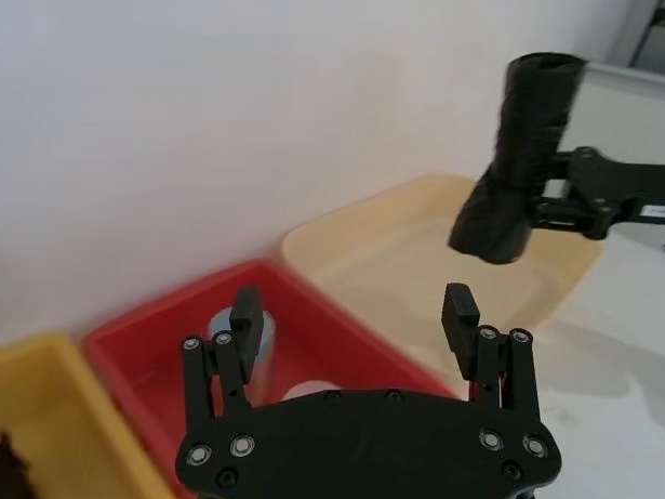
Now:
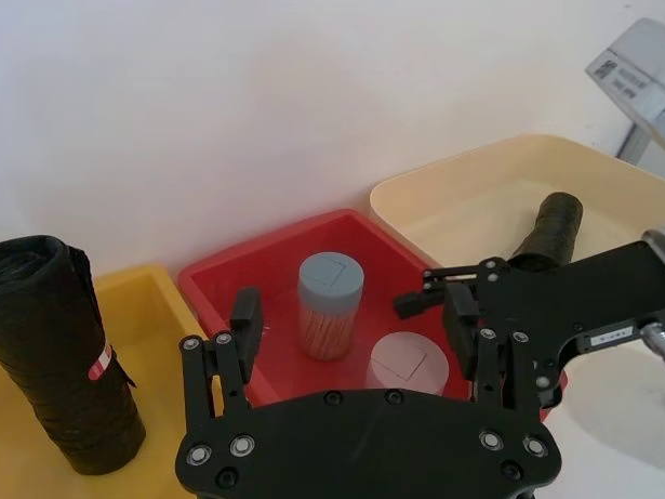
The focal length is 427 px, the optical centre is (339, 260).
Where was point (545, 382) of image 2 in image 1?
hidden
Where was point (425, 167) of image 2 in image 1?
[335, 213]
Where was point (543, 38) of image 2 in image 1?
[433, 93]
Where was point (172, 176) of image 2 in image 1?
[69, 244]
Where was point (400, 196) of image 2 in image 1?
[313, 242]
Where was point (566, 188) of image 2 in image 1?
hidden
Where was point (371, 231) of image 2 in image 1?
[283, 280]
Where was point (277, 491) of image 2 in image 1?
on the gripper
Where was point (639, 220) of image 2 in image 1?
[532, 249]
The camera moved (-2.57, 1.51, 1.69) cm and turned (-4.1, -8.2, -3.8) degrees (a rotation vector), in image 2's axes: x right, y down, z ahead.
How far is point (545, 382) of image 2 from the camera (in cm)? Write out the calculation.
In image 1: hidden, so can't triangulate
Depth by eye ≈ 19.3 cm
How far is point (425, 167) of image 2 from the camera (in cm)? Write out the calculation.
In image 1: (335, 213)
Lens distortion: small
Corrected for the turn = (335, 213) rotated by (4.1, 8.2, 3.8) degrees = (401, 183)
Parallax in x = 401 − 425 = -24 px
Pixels from centre = 401 − 339 = 62 px
Depth = (focal length × move right − pixels from centre × move ahead) ÷ parallax = (427 × (-2.57) − 62 × 1.69) ÷ (-24) = (-1097.39 − 104.78) ÷ (-24) = -1202.17 ÷ (-24) = 50.1 cm
